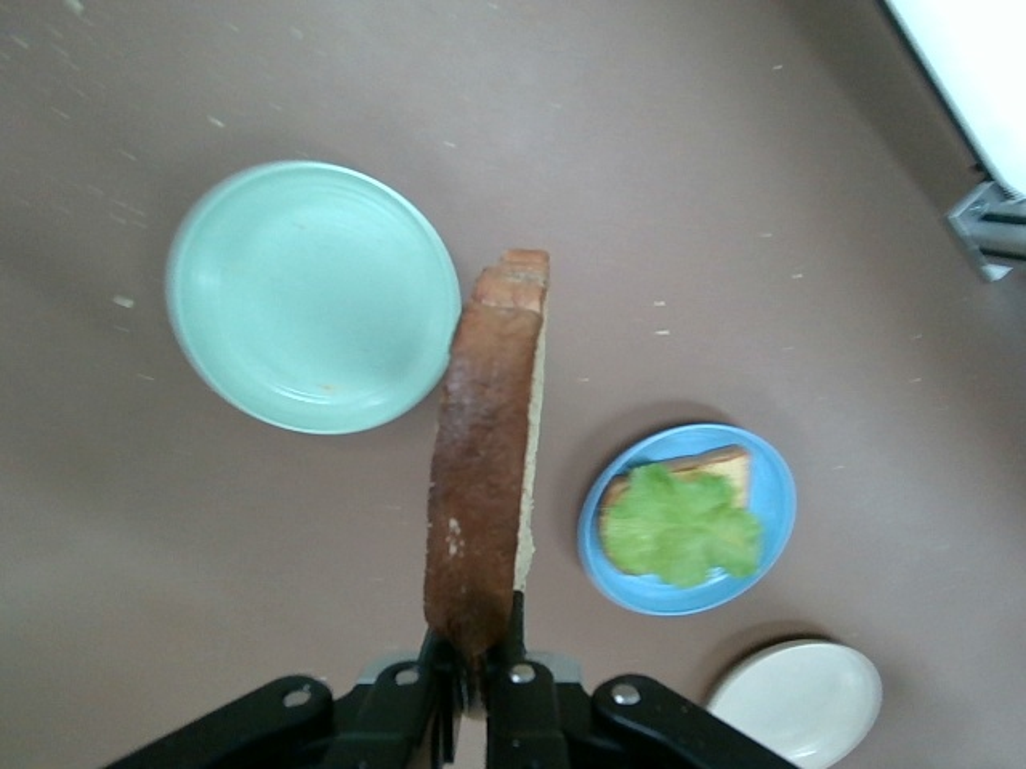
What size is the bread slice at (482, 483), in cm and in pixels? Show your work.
Actual span ~ 8.5 cm
Edge pixels: (471, 660), (497, 264)
Apparent span = sqrt((497 - 471)**2 + (660 - 264)**2) = 397 px
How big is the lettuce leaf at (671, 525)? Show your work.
Actual span ~ 14.5 cm
Edge pixels: (606, 512), (761, 543)
Apparent span = sqrt((761 - 606)**2 + (543 - 512)**2) = 158 px
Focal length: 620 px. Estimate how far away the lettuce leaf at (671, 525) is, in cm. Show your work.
Distance from the camera = focal length * actual span / apparent span = 620 * 14.5 / 158 = 56.9 cm
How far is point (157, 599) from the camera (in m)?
0.535
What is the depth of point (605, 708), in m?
0.106
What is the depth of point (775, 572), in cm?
62.2
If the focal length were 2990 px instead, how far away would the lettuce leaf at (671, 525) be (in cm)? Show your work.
Distance from the camera = focal length * actual span / apparent span = 2990 * 14.5 / 158 = 274.4 cm
